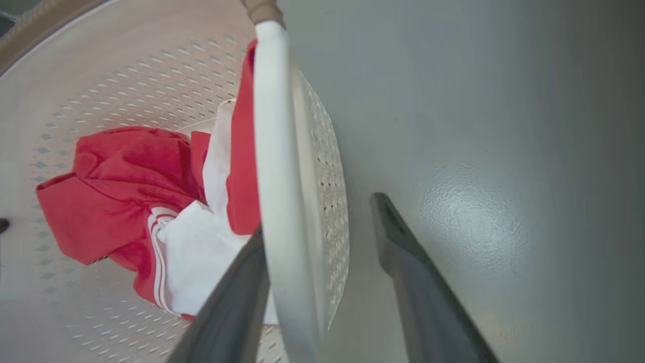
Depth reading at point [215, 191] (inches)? 6.4 inches
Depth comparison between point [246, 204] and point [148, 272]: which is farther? point [148, 272]
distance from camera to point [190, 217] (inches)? 6.4 inches
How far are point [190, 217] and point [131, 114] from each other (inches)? 4.3 inches
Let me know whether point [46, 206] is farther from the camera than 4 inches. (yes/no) yes
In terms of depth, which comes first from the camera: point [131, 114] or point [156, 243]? point [156, 243]
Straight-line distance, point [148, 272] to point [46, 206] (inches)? 3.5 inches
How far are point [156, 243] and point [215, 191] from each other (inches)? 2.2 inches
